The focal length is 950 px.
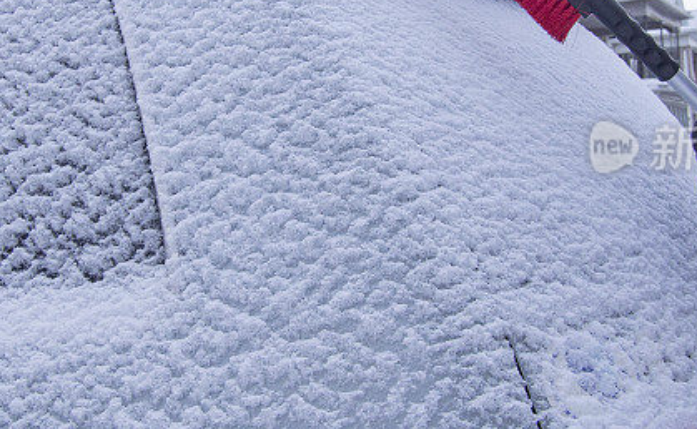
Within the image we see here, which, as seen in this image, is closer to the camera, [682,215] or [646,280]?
[646,280]

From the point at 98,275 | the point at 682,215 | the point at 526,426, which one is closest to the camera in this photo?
the point at 526,426

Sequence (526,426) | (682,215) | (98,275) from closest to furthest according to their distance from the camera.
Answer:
(526,426) < (98,275) < (682,215)

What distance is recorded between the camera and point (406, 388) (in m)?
0.98

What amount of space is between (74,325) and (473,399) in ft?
1.52

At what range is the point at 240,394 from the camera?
999mm

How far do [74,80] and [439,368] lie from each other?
23.4 inches

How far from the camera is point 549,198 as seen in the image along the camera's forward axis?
46.0 inches

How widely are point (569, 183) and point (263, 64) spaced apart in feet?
1.38

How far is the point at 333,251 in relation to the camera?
1027 millimetres

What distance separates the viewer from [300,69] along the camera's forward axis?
1.11 m

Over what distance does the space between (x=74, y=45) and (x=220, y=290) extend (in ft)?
1.34

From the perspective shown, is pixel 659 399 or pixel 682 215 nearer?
pixel 659 399

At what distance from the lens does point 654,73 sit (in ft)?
5.81

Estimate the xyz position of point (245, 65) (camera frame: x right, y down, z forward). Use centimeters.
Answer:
(-12, -18, 113)

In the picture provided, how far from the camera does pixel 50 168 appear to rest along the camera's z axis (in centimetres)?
117

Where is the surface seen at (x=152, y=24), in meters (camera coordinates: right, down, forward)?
(-0.25, -0.24, 1.19)

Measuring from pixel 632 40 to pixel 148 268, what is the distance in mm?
1078

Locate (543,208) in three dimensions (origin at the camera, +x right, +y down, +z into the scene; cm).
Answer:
(23, -1, 114)

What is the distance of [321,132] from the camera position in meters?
1.08

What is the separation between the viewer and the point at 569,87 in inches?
60.0

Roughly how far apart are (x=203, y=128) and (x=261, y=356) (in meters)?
0.28
